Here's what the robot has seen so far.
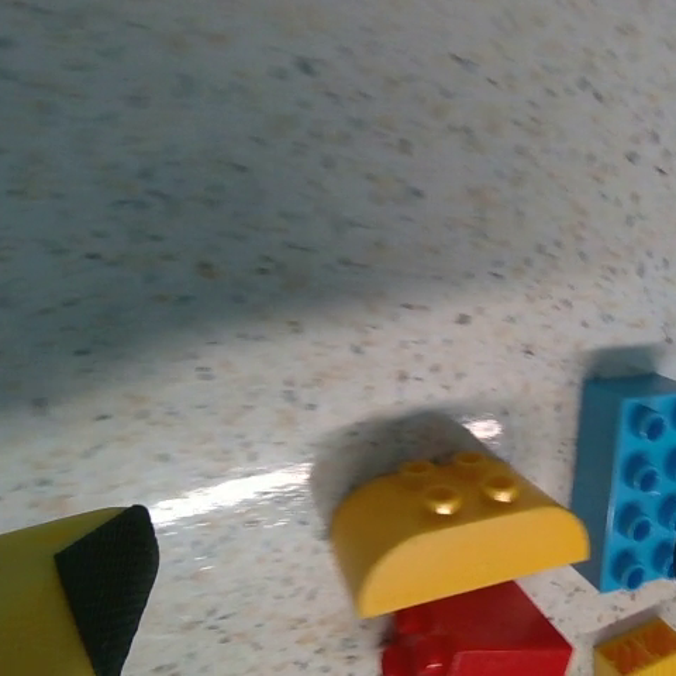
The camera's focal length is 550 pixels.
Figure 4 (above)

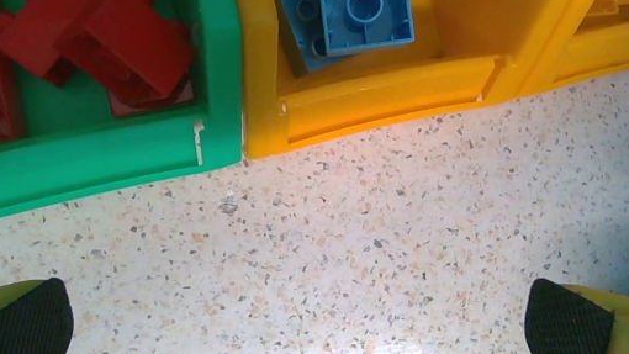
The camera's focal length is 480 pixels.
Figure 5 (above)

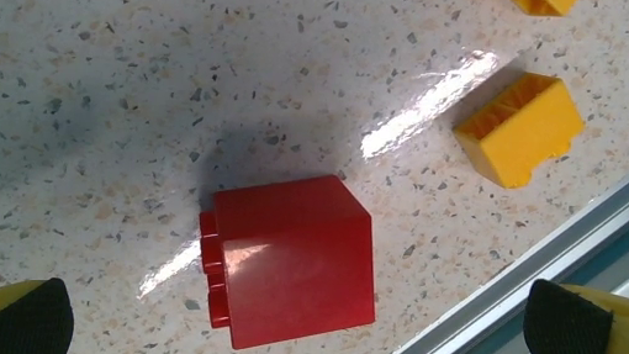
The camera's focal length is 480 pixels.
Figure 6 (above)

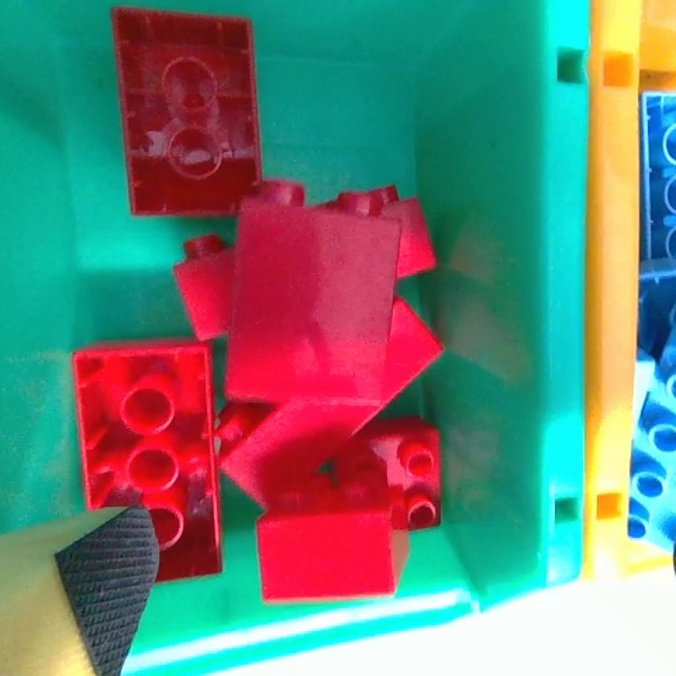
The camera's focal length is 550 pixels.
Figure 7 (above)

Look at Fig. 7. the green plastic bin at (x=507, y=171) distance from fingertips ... 78 mm
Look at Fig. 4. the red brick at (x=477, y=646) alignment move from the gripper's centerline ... Right 16 mm, down 64 mm
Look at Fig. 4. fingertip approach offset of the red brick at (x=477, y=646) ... 23 mm
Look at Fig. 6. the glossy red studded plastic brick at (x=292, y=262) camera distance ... 120 mm
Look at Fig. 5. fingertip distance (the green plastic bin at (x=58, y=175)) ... 103 mm
